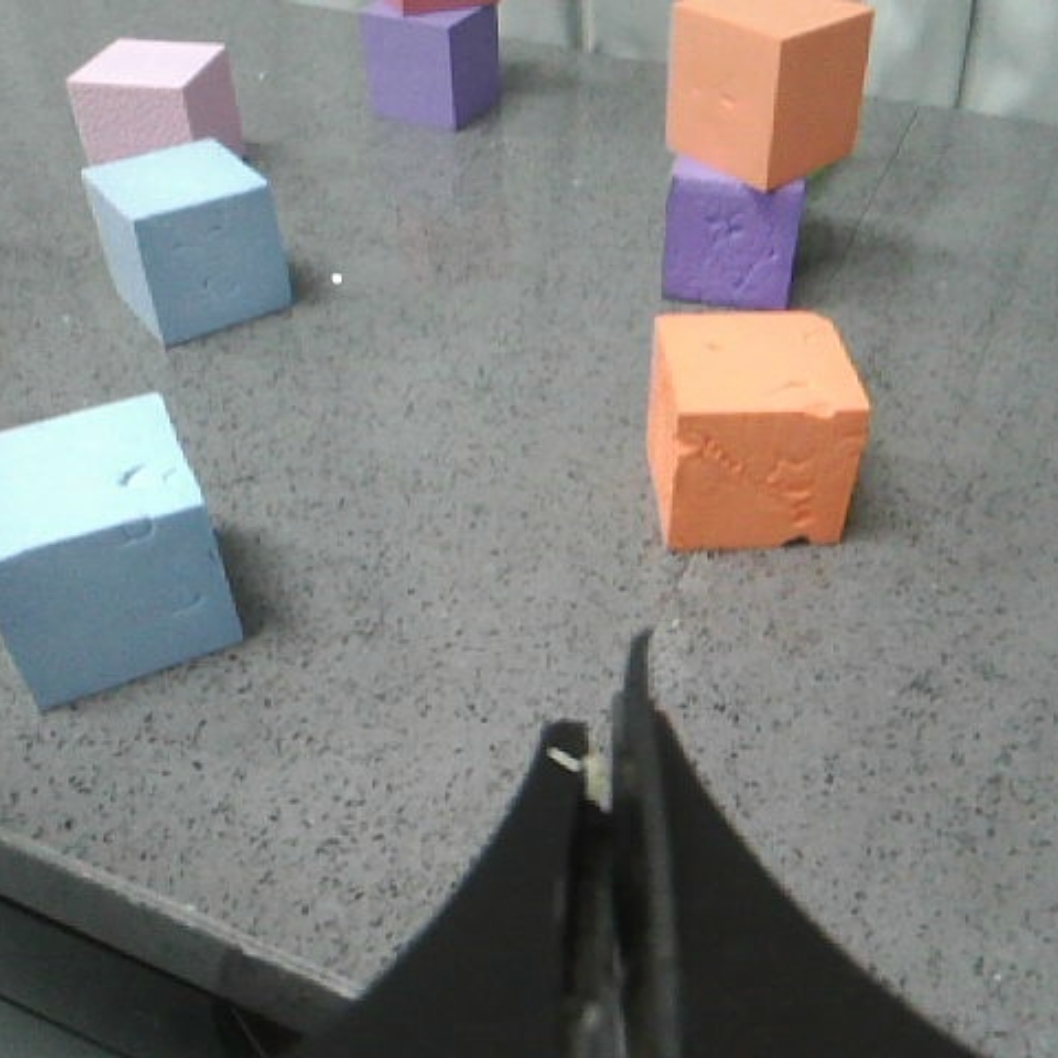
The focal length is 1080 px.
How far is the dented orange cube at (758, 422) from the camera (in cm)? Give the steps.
True size ≈ 8.2 cm
Edges: (755, 311), (762, 545)
Size in pixels = sqrt((762 - 755)^2 + (545 - 311)^2) = 234 px
Depth = focal length * true size / size in pixels = 1080 * 8.2 / 234 = 37.8 cm
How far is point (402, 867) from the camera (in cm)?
28.7
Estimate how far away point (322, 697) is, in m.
0.329
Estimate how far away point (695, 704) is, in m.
0.329
